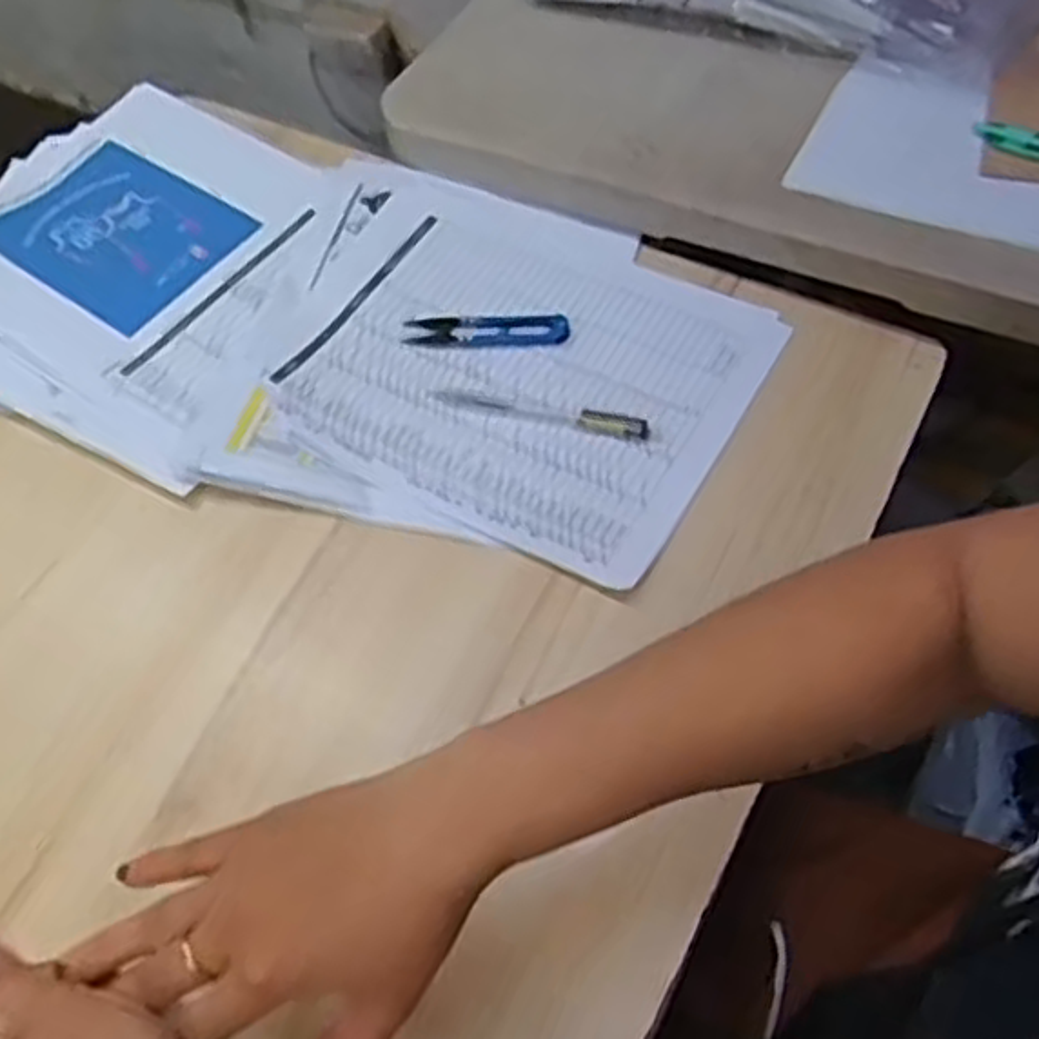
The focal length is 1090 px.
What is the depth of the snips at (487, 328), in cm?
68.4
